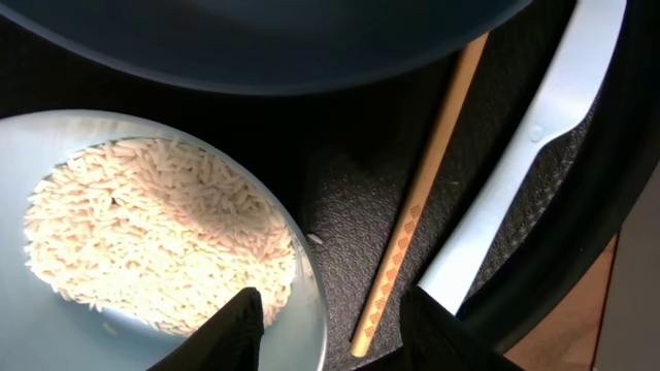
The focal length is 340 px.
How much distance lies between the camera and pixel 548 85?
0.123 m

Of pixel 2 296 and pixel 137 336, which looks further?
pixel 137 336

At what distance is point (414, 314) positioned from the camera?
8.2 centimetres

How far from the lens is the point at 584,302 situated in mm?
159

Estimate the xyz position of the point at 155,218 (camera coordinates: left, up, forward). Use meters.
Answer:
(0.064, -0.012, 0.119)

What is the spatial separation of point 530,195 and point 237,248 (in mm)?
119

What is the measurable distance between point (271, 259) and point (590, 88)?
5.31 inches

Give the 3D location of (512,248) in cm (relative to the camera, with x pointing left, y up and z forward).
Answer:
(-7.7, -2.7, 14.2)

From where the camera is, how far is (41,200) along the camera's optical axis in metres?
0.115

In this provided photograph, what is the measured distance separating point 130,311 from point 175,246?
0.040 meters

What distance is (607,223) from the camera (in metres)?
0.127

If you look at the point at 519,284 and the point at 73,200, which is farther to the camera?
the point at 519,284

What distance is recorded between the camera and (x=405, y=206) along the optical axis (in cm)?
13.3

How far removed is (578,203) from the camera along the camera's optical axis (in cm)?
13.5

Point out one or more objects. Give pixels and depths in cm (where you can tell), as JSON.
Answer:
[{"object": "rice", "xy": [154, 227], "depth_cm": 12.0}, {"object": "round tray", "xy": [351, 186], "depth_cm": 13.3}, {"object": "spoon", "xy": [526, 156], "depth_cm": 12.7}, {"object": "plate", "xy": [258, 41], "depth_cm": 10.9}, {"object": "pale white bowl", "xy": [46, 134]}, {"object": "tan chopstick", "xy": [419, 206], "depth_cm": 13.2}]

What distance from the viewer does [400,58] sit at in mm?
84

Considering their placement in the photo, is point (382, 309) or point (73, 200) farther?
point (382, 309)
